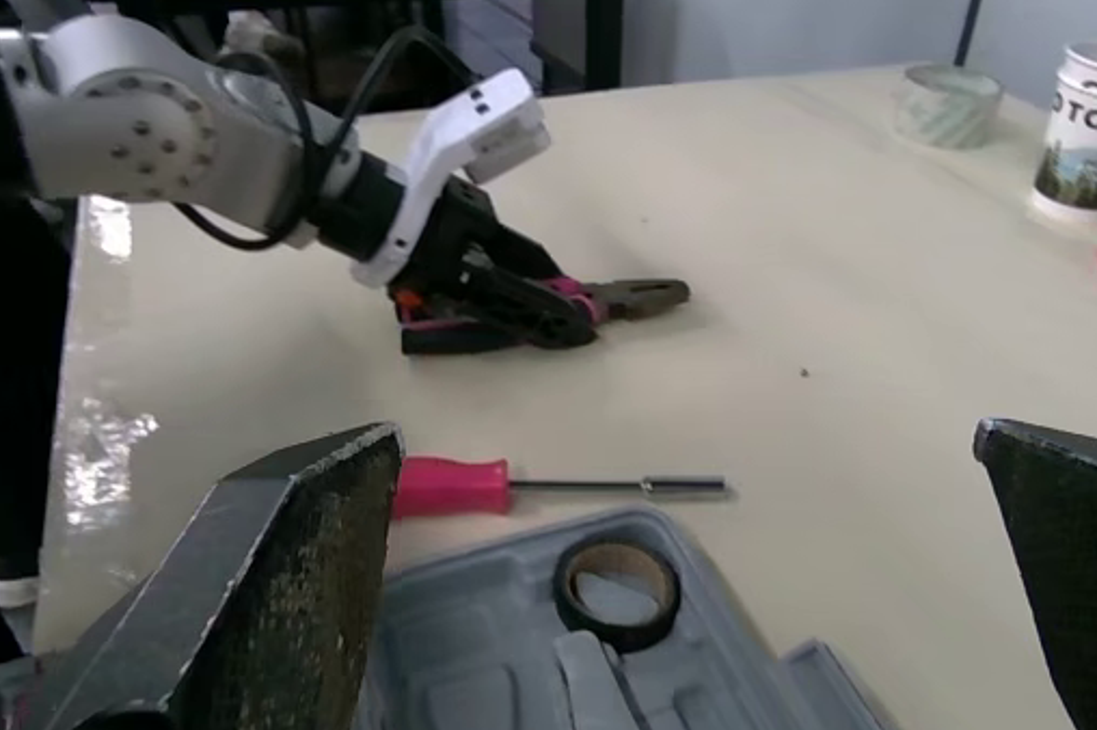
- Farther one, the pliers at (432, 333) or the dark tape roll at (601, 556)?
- The pliers
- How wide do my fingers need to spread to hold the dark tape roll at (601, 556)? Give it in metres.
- Approximately 0.044 m
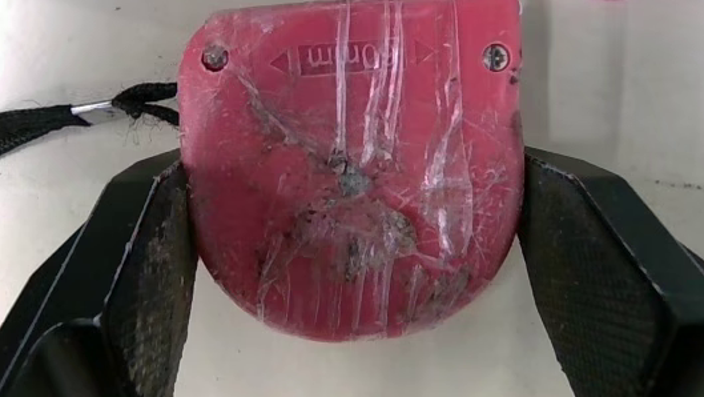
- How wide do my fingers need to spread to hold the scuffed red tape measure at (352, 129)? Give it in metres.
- Approximately 0.055 m
